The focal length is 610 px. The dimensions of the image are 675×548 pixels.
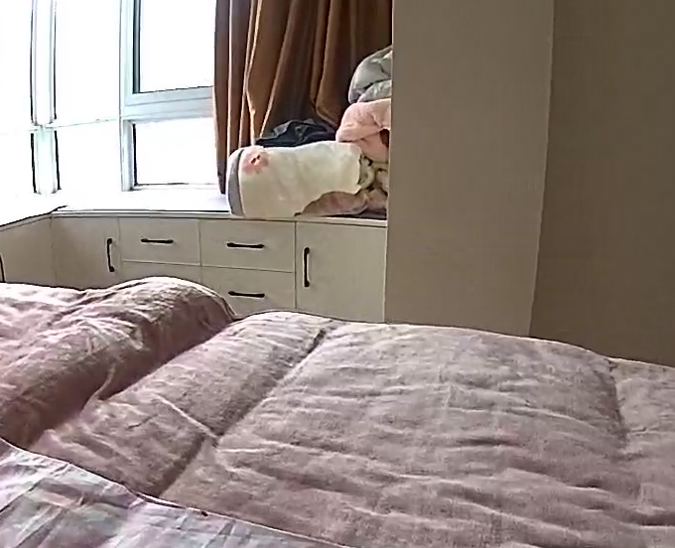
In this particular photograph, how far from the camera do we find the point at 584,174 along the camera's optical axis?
1.429 meters

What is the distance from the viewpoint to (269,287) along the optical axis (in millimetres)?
2034

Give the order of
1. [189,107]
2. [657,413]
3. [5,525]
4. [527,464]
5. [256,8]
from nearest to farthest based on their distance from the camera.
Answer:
[5,525], [527,464], [657,413], [256,8], [189,107]

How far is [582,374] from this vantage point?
85.6cm

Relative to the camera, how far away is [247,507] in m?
0.554

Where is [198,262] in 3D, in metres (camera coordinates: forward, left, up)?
(2.110, 0.486, 0.048)

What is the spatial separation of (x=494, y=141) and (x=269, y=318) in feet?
2.337

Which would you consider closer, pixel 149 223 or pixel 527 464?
pixel 527 464

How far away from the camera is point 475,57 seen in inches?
53.95

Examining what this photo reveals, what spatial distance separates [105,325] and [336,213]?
1.112 m

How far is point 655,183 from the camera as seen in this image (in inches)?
54.30

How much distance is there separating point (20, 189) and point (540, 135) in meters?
2.600

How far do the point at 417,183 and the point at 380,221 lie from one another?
392 mm

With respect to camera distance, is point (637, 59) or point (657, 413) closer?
point (657, 413)

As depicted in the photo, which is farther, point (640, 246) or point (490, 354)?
point (640, 246)

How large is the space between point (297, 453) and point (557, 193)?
1074 mm

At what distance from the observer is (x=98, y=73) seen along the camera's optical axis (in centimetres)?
278.7

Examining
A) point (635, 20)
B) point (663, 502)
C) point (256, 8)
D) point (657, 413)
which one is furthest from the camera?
point (256, 8)

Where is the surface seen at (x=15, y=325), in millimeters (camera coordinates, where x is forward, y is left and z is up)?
(1025, 599, -73)

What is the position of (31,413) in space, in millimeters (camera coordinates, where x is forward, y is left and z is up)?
(666, 376, -157)

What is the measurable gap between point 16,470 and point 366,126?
1546mm

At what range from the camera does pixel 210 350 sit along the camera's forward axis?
0.908m

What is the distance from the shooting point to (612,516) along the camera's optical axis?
52.5 cm
